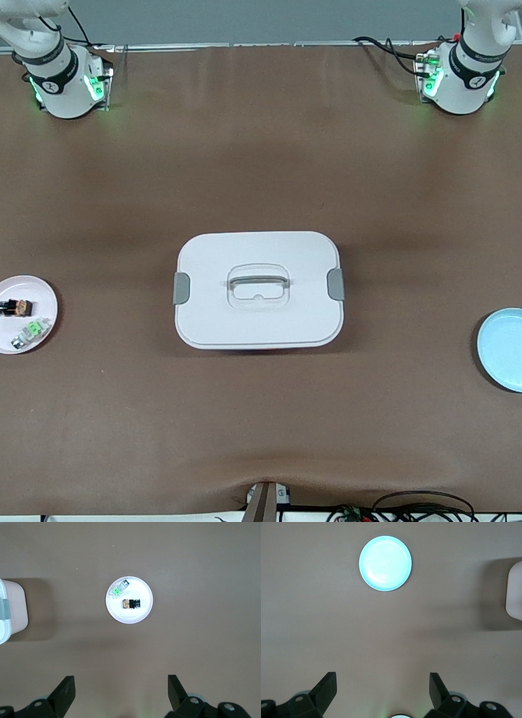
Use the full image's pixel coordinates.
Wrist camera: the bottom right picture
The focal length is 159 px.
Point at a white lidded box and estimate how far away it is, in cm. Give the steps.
Pixel: (514, 591)
Opposite edges: (513, 565), (513, 617)
Apparent span = 617 − 565 = 52 px
Physical span ≈ 17.5 cm
Depth = focal length × physical span / apparent span = 159 × 17.5 / 52 = 53.5 cm
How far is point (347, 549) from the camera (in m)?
0.568
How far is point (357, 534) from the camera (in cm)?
55.6
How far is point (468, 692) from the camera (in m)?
0.649
